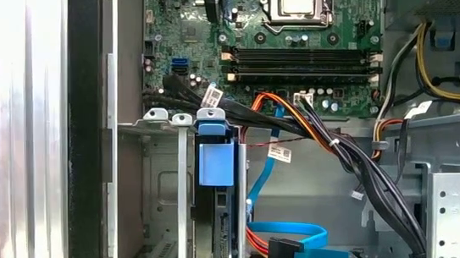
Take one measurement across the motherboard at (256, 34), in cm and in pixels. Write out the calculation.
Real size ≈ 24.3 cm
Edges: (145, 34), (380, 34)
Apparent size = 380 - 145 = 235 px
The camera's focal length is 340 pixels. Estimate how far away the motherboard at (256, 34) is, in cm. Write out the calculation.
Depth = focal length · real size / apparent size = 340 · 24.3 / 235 = 35.2 cm
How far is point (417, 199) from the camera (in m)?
0.35
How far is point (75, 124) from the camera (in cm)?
19.1
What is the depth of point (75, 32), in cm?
19.0
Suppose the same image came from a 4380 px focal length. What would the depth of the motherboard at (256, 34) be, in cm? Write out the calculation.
Depth = focal length · real size / apparent size = 4380 · 24.3 / 235 = 452.9 cm
